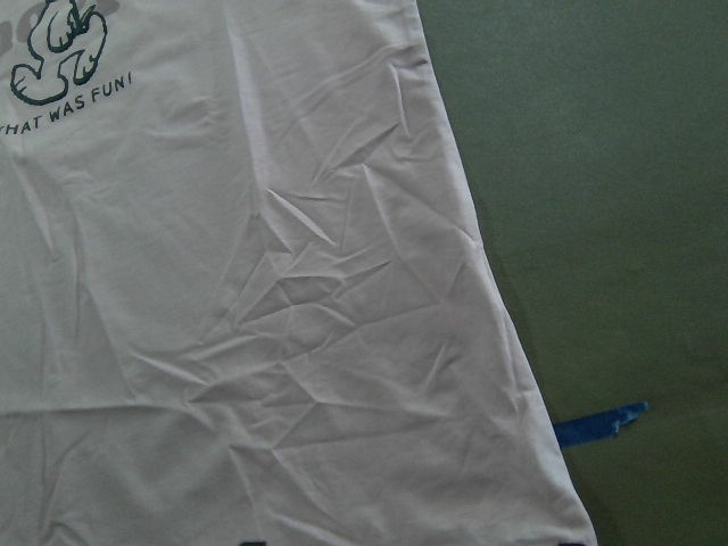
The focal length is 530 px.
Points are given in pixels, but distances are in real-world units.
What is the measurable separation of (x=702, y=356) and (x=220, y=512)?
8.98 inches

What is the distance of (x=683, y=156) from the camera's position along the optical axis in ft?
0.766

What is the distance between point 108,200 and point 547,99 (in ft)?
0.854

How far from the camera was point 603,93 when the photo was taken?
25.0 centimetres

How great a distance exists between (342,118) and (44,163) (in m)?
0.209

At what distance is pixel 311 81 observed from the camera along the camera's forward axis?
301mm

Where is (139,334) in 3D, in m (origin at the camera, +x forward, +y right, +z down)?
(0.295, -0.127, 0.036)

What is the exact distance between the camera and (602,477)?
0.213 m

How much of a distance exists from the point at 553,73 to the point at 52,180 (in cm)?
31.1

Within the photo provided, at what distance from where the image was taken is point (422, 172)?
26.7 centimetres

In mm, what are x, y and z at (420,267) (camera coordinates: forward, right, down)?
(255, 27, -2)

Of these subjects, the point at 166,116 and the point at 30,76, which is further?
the point at 30,76

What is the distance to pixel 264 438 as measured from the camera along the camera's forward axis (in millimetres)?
259

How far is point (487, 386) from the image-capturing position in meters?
0.232

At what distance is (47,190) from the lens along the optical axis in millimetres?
342

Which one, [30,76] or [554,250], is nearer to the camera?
[554,250]

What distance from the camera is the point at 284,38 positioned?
31.4 cm

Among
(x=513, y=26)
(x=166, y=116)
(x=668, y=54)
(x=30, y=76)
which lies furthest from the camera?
(x=30, y=76)

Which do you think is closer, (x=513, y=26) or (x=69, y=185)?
(x=513, y=26)

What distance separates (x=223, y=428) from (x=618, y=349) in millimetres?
190

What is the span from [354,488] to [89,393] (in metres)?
0.163

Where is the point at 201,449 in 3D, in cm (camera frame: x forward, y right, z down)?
(26.8, -8.3, 9.1)

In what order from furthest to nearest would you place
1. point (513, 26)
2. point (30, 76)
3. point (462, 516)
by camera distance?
point (30, 76), point (513, 26), point (462, 516)
